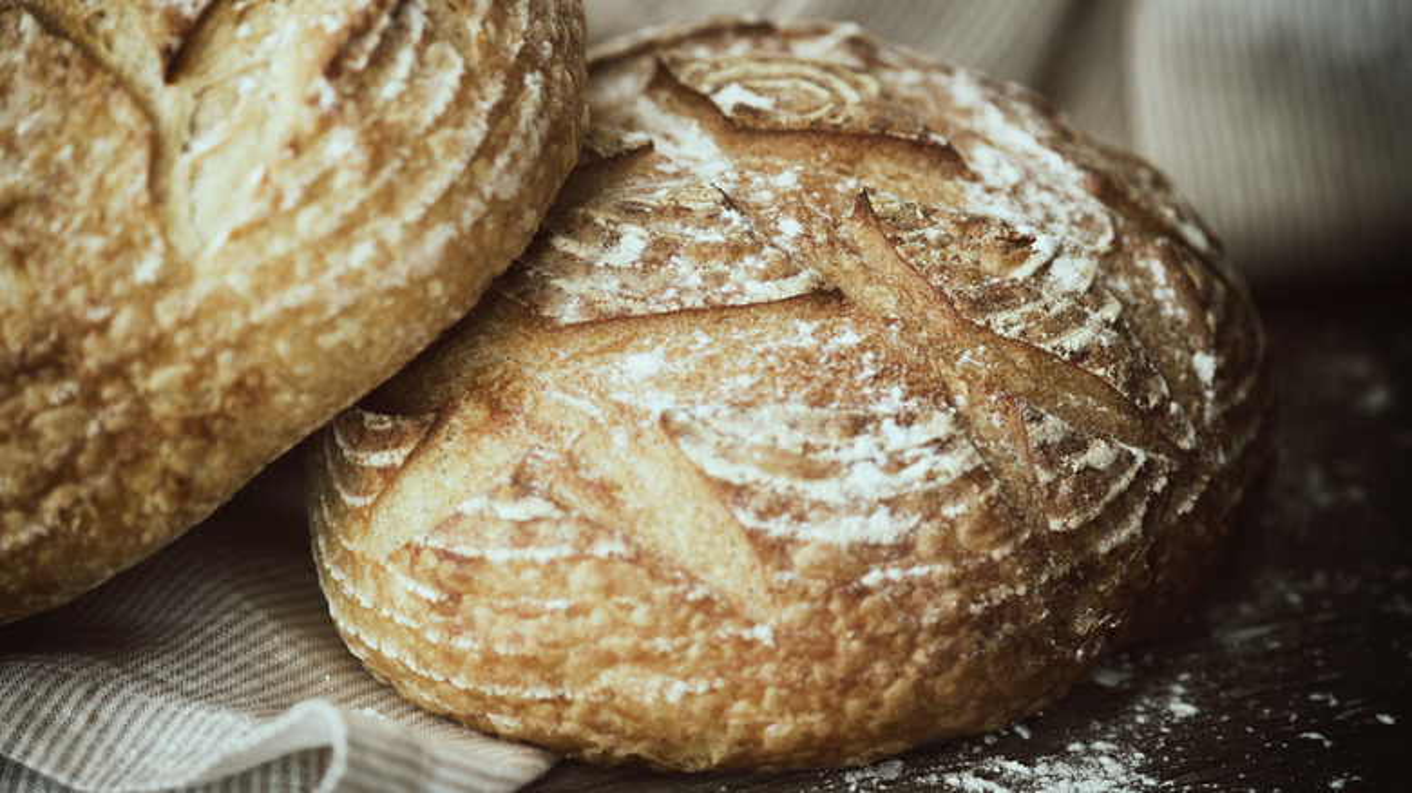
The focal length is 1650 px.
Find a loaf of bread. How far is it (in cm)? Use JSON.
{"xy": [802, 420], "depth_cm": 34.0}
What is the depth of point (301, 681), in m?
0.373
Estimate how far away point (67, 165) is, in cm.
32.7
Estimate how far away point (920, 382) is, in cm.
35.0
